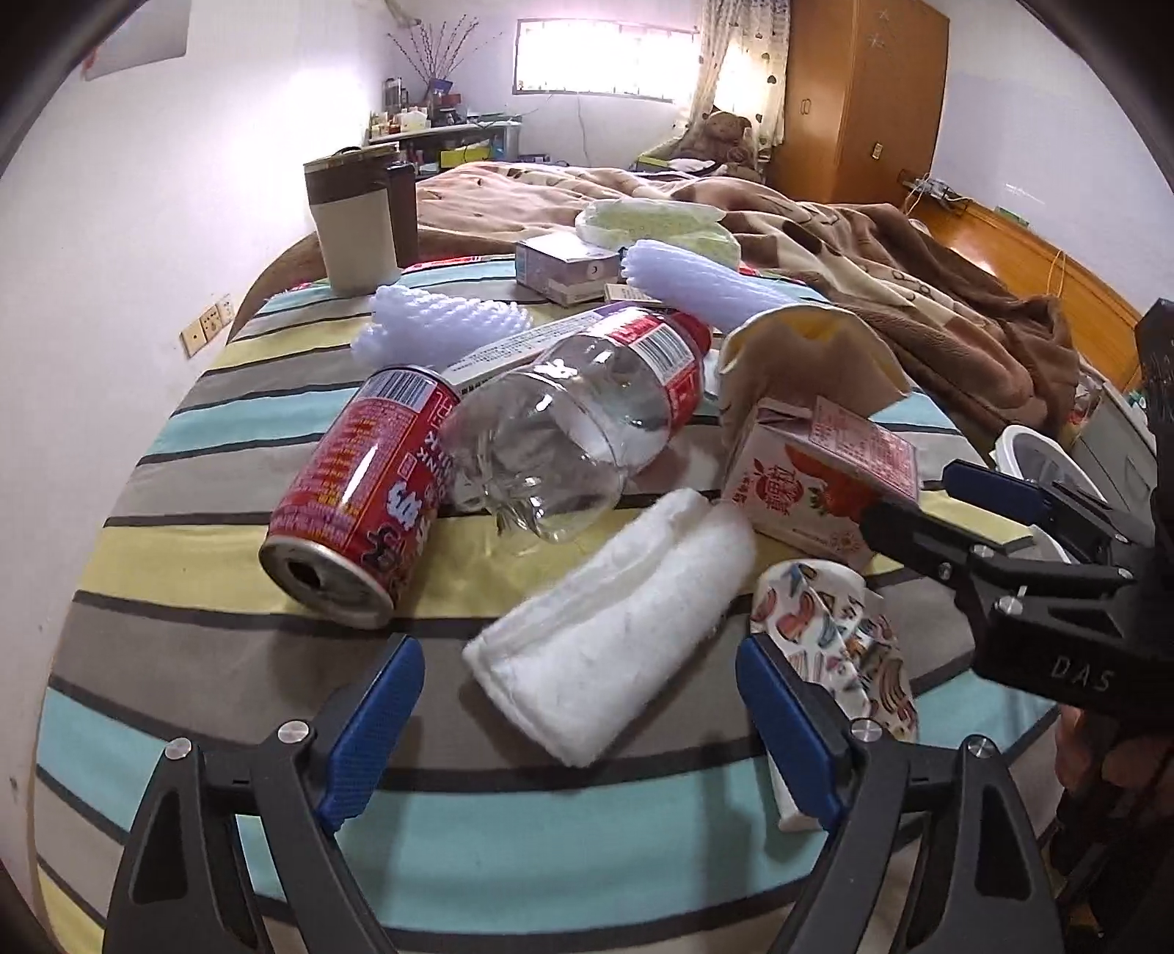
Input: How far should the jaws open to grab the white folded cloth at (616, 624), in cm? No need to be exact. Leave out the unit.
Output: 4
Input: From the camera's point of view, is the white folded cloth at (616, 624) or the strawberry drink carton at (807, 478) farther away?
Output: strawberry drink carton
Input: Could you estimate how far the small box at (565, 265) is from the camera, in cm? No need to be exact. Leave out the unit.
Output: 28
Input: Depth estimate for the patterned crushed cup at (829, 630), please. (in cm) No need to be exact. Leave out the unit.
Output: 11
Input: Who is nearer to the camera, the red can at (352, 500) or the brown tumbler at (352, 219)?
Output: red can
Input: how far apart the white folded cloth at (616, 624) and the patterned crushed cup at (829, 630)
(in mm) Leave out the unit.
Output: 63
